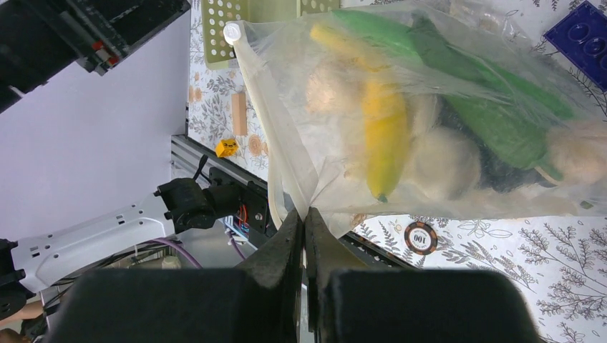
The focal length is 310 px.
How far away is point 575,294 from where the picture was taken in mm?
272

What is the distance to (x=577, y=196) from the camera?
0.822 ft

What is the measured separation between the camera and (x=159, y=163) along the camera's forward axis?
0.81 metres

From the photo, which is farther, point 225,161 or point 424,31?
point 225,161

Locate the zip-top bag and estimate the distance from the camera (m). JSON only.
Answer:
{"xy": [459, 65], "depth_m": 0.258}

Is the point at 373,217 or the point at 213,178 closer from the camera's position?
the point at 373,217

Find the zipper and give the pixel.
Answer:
[273,152]

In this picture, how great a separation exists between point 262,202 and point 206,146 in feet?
0.77

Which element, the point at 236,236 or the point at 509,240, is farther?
the point at 236,236

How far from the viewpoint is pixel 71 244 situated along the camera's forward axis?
0.42 m

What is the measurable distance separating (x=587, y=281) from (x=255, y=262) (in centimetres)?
32.2

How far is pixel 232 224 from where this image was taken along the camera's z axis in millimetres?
650

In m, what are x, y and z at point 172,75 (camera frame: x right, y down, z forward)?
(-0.327, -0.243, 0.750)

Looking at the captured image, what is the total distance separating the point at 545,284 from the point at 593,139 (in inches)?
5.45

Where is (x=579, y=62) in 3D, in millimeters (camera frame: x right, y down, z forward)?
(215, -89, 241)

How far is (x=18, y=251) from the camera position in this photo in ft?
1.32

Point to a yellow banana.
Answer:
[383, 128]

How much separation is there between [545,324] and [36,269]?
583 mm

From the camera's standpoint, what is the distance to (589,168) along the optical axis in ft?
0.78

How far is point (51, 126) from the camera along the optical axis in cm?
61.5
